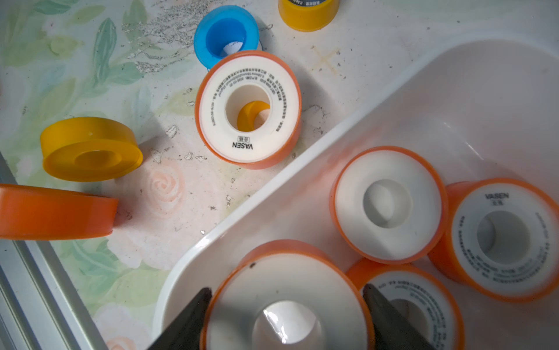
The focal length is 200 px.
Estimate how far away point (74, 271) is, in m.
0.174
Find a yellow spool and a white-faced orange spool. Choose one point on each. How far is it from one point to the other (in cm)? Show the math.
Yellow spool: pixel (90, 148), depth ~ 13.9 cm
White-faced orange spool: pixel (249, 77), depth ~ 13.5 cm
Difference across the image ~ 12.2 cm
Depth difference = 13.9 - 13.5 = 0.4 cm
Straight-line distance = sqrt(difference across the image**2 + depth difference**2) = sqrt(12.2**2 + 0.4**2) = 12.2 cm
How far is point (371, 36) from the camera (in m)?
0.173
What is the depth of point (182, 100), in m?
0.184
